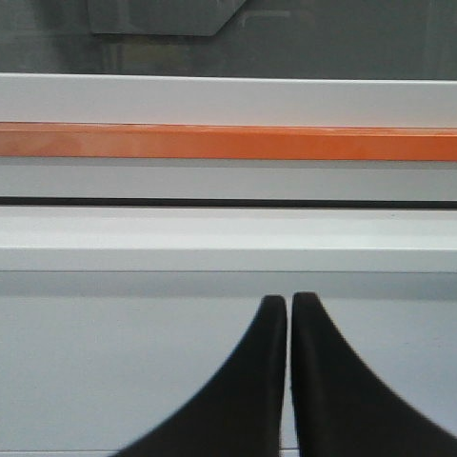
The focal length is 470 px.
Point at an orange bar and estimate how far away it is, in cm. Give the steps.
Location: (301, 143)
Edge pixels: (299, 159), (300, 126)
Size in the image = √((300 − 299)² + (159 − 126)²) = 33 px
Physical size ≈ 2.5 cm
Distance = focal length × physical size / size in the image = 470 × 2.5 / 33 = 35.6 cm
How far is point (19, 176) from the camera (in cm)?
38.2
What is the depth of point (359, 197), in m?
0.40
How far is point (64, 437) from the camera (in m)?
0.41
